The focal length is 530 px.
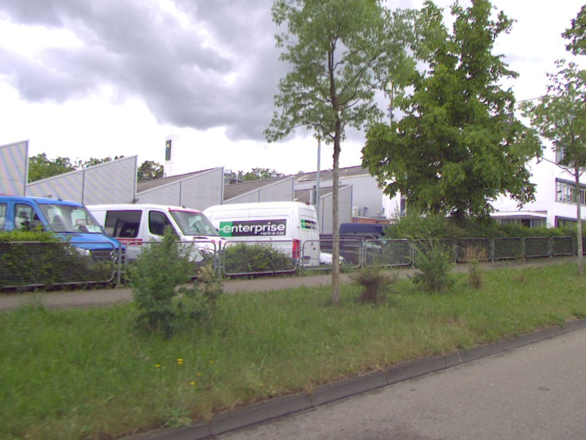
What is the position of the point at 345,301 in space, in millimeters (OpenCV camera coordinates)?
(766, 1136, 7794)

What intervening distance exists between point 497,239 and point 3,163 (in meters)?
36.3

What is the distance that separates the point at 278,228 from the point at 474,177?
7486mm

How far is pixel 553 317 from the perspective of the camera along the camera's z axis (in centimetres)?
787

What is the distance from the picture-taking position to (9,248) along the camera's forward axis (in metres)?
9.57

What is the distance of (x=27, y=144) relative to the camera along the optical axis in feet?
136

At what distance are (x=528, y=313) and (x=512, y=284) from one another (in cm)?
333

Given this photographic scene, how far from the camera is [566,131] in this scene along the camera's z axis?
1444 cm

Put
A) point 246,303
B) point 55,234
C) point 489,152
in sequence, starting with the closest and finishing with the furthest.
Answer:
1. point 246,303
2. point 55,234
3. point 489,152

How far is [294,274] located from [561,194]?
4906cm

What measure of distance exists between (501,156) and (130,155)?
112 feet

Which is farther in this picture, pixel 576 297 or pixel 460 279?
pixel 460 279

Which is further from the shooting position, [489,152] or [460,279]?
[489,152]

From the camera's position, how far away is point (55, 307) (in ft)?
26.4

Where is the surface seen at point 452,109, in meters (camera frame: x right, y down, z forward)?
(6.29, -4.20, 21.21)

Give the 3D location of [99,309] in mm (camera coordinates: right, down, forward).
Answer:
(-2602, 1157, 7061)

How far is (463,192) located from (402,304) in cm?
1298

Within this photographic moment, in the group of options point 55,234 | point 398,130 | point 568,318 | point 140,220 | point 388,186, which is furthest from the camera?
point 388,186

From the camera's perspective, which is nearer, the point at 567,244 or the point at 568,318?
the point at 568,318

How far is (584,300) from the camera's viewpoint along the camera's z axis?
959 centimetres

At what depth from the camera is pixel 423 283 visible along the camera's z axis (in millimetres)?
9690

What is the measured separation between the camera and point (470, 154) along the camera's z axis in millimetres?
20529

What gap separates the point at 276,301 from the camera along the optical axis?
7556 millimetres
